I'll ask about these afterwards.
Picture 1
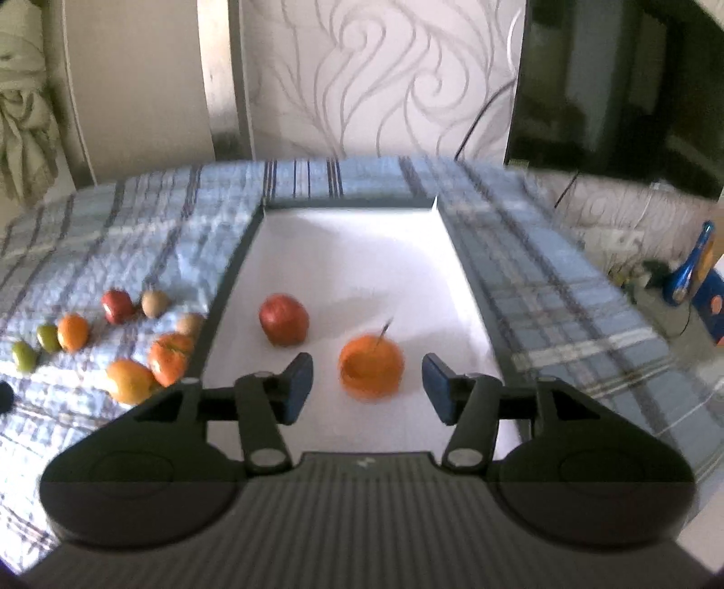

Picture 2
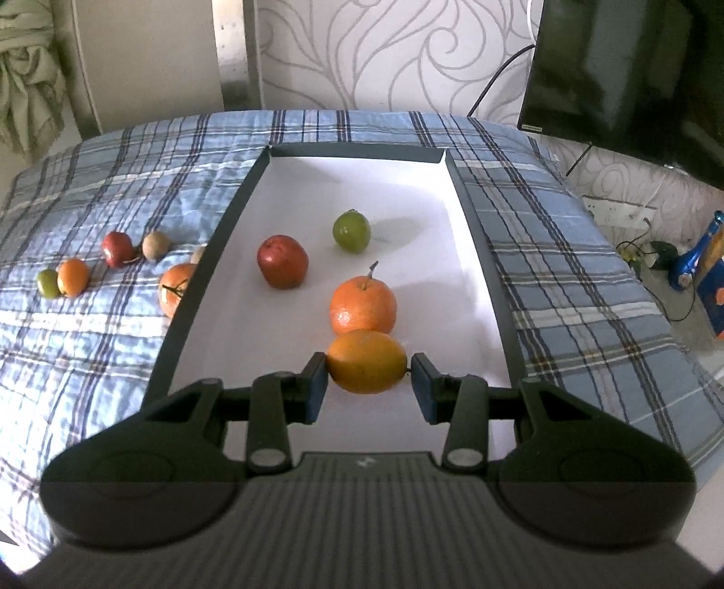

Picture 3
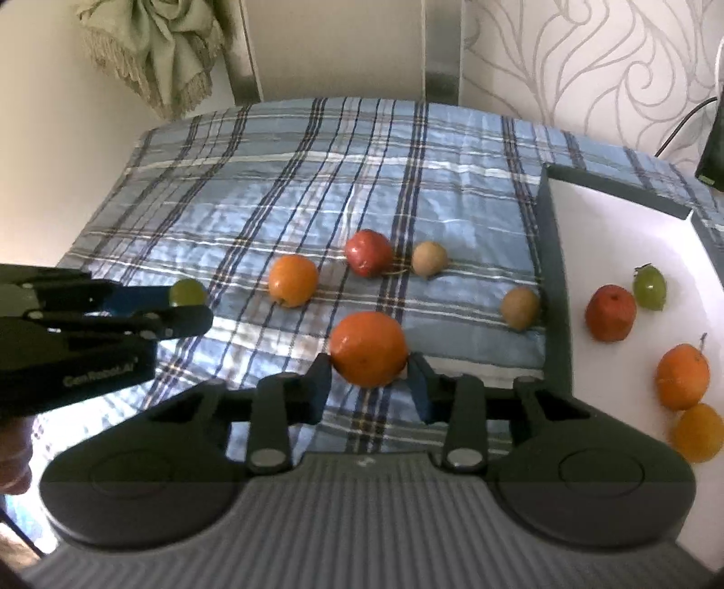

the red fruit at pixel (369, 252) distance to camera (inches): 8
